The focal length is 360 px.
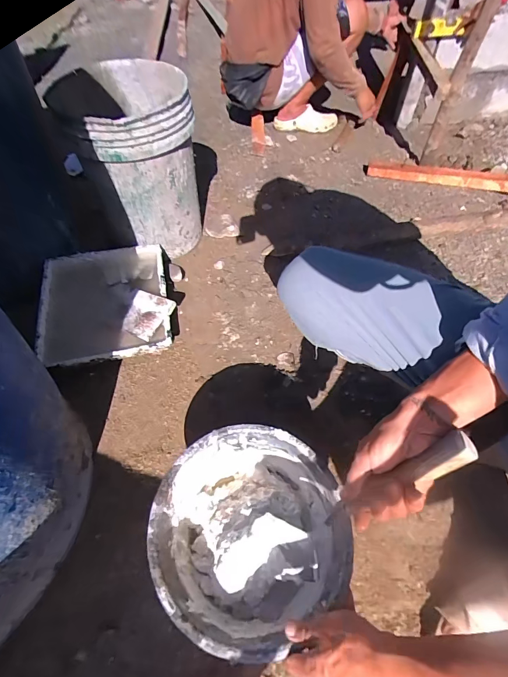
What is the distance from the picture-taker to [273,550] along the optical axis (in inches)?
18.36

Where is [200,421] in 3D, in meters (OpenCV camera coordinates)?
(-0.111, 0.170, 0.739)

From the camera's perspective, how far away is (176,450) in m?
0.709

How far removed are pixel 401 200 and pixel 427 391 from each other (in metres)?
1.025

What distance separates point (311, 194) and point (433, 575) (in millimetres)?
1109

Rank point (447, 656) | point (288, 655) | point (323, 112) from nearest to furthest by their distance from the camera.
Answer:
1. point (447, 656)
2. point (288, 655)
3. point (323, 112)

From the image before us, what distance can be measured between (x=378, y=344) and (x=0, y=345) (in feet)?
1.669

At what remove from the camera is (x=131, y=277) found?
92.8 centimetres

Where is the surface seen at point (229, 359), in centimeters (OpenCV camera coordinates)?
(-5.7, 4.8, 83.4)

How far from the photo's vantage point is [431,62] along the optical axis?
163.0 centimetres

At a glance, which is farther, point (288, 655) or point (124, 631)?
point (124, 631)

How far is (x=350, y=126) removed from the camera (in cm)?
165.8

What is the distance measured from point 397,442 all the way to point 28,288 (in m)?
0.857

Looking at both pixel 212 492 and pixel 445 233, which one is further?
pixel 445 233

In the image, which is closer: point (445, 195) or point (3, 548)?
point (3, 548)

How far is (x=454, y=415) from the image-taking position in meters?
0.371

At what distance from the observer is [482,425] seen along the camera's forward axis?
39.3 centimetres

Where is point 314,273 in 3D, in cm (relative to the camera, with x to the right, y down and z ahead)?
(7.9, -8.4, 46.9)

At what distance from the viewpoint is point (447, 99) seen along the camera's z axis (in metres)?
1.302

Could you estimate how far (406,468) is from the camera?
380 mm

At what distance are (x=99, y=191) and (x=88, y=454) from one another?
613 mm

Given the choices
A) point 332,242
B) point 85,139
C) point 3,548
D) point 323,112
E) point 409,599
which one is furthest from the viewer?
point 323,112

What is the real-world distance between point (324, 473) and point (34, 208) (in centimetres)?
85.9
